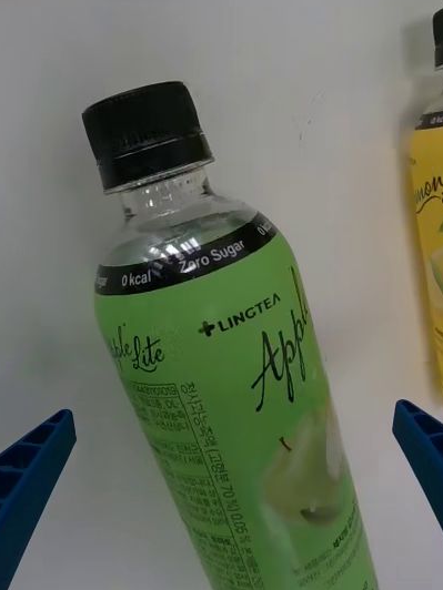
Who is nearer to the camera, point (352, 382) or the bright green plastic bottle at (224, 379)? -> the bright green plastic bottle at (224, 379)
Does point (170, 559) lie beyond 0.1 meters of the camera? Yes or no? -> yes
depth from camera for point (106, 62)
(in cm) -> roughly 14.3 centimeters
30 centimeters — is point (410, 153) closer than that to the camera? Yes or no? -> yes
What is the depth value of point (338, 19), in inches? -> roughly 7.2 inches
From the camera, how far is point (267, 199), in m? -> roughly 0.180 meters
